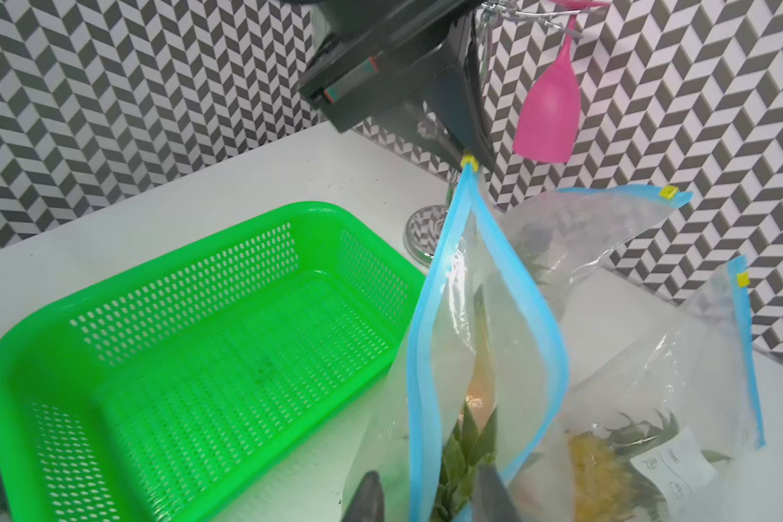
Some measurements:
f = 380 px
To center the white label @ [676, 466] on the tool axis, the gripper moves 8 inches to the right and 7 inches down.
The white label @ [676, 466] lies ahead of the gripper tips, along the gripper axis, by 6 inches.
